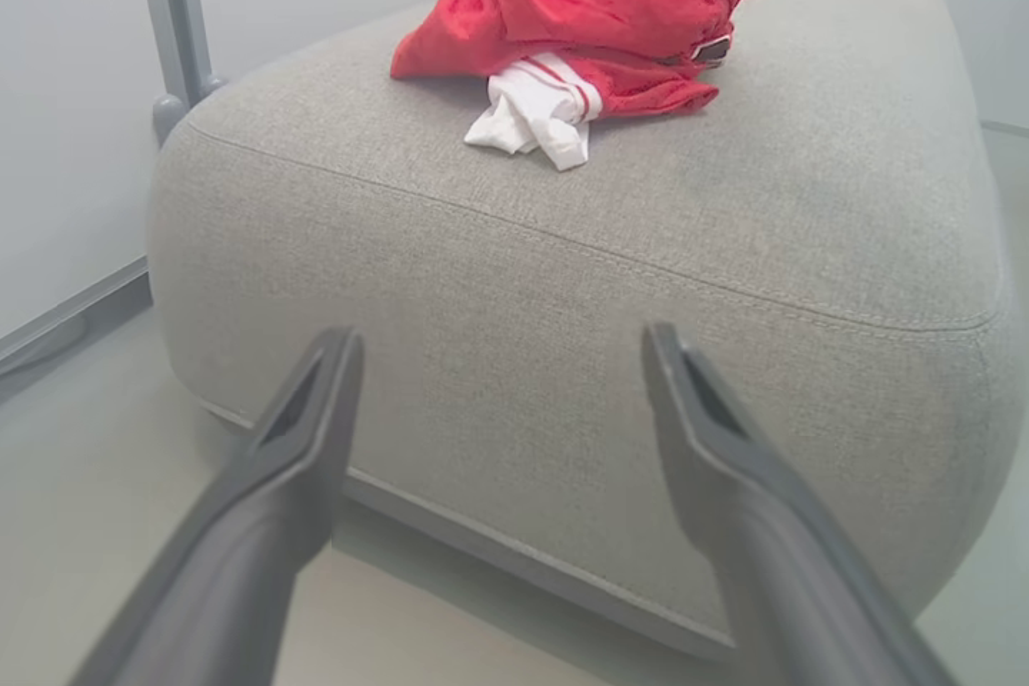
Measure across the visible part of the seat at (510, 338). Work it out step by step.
Real size ≈ 52.0 cm
Edge pixels: (190, 392), (1007, 255)
Size in pixels = √((1007 - 190)² + (392 - 255)²) = 828 px
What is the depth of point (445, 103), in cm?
41.3
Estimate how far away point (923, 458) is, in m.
0.297
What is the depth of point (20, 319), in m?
0.626
